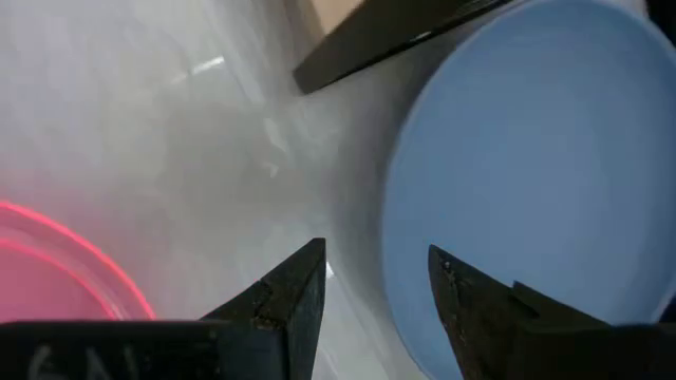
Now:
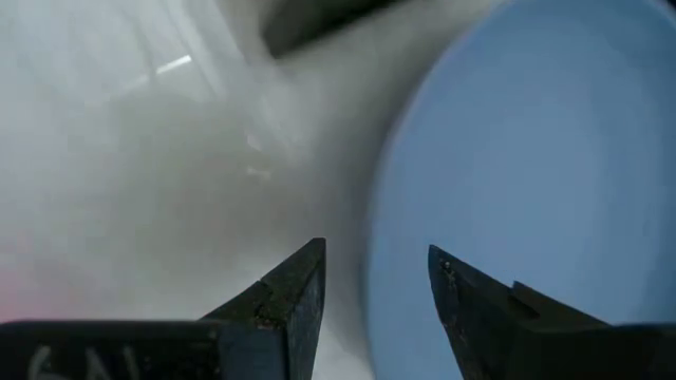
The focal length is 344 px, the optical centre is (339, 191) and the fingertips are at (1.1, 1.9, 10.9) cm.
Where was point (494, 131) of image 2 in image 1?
[489, 133]
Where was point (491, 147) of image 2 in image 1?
[486, 147]
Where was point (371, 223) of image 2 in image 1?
[380, 217]
